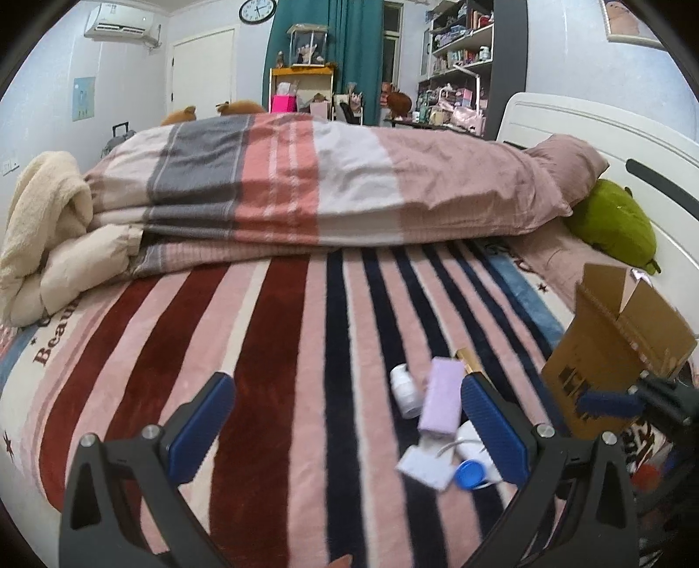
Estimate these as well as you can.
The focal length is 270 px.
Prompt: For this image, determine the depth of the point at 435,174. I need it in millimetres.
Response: 504

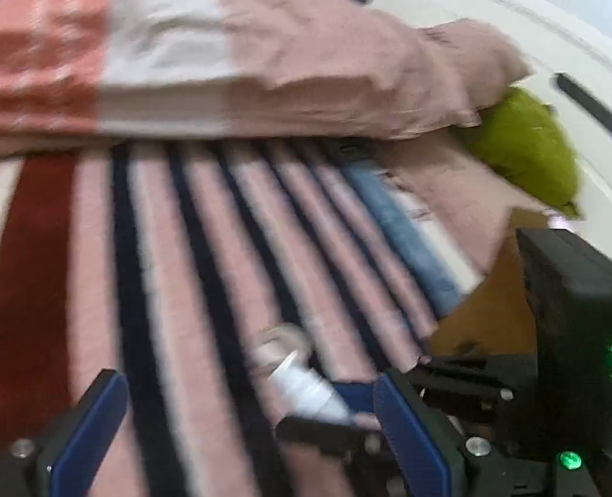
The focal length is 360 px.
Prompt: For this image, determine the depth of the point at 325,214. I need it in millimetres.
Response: 463

